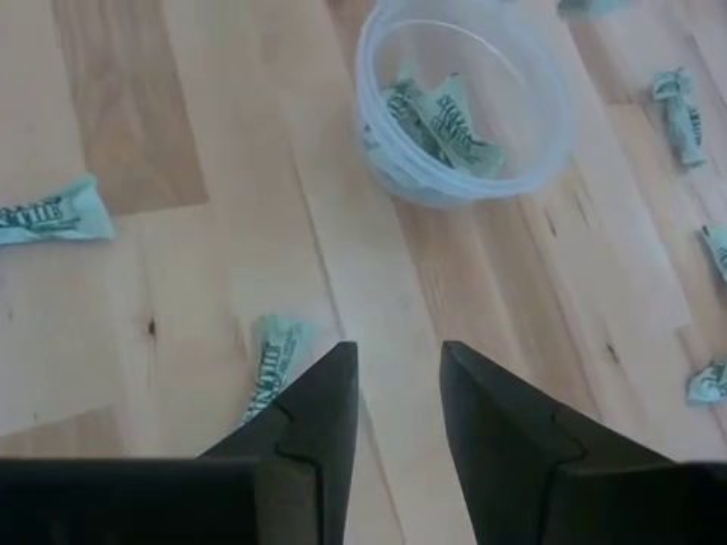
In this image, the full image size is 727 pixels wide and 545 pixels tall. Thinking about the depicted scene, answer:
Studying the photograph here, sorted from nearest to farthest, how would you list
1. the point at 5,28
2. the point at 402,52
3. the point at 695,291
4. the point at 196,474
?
the point at 196,474
the point at 5,28
the point at 402,52
the point at 695,291

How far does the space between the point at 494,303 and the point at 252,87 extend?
0.162 meters

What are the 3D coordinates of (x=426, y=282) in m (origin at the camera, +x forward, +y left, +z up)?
(0.243, -0.031, -0.005)

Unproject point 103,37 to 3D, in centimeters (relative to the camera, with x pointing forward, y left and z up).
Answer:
(22.1, 11.9, 10.7)

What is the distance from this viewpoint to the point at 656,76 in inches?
14.18

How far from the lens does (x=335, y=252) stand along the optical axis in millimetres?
230

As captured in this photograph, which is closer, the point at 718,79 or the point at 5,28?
the point at 5,28

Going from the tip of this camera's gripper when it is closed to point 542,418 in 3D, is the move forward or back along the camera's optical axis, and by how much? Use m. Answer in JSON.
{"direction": "back", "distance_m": 0.039}

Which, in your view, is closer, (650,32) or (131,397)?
(131,397)

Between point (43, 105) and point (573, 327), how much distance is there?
27.4 centimetres

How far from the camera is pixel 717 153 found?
0.359 m

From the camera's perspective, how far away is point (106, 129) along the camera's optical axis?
210 mm

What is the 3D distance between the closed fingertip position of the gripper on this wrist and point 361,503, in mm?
120

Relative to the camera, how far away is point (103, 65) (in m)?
0.217

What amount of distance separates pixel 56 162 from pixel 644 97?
36.4 cm

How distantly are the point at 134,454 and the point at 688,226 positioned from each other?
344mm

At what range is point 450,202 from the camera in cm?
22.7

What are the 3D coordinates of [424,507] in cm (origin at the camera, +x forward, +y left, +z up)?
(21.0, -2.6, -10.1)

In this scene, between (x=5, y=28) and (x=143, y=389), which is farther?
(x=5, y=28)

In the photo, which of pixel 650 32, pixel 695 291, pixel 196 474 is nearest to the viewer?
pixel 196 474

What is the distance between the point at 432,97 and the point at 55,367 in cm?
20.1

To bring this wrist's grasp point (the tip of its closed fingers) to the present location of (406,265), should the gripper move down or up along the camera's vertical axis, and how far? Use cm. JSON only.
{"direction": "up", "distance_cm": 2.3}

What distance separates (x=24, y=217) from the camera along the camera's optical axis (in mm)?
176

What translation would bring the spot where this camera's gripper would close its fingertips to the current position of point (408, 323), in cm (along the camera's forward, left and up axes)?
(12.4, -1.3, -0.5)

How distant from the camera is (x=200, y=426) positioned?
0.620 feet

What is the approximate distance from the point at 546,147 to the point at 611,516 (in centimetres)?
20.8

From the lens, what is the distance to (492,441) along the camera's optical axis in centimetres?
7.7
